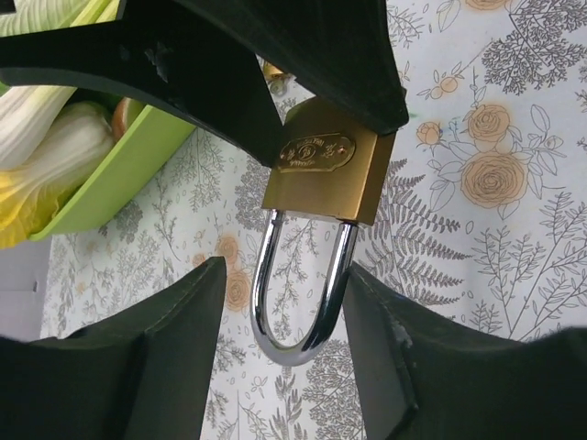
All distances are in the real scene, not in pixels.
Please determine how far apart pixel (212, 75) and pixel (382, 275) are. roughly 19.2 cm
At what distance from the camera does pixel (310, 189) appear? roughly 13.7 cm
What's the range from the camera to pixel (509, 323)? roughly 23.0 cm
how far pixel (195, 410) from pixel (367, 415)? roughly 5.1 cm
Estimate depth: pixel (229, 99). roughly 16.0 cm
